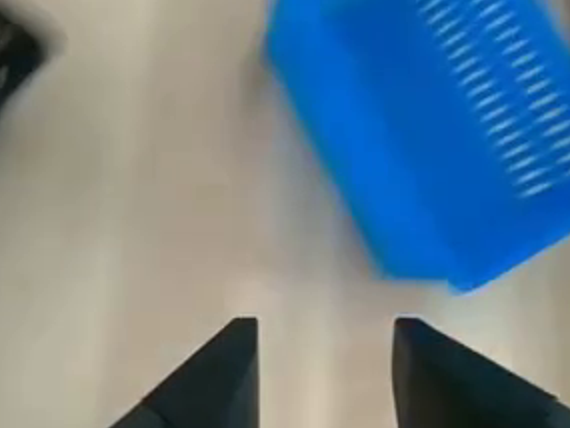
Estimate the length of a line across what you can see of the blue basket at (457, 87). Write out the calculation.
Physical size ≈ 11.7 cm
Edge pixels: (311, 142), (561, 32)
Apparent size = sqrt((561 - 311)^2 + (142 - 32)^2) = 273 px
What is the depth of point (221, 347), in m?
0.10
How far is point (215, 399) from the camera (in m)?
0.08
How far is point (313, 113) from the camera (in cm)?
27.5
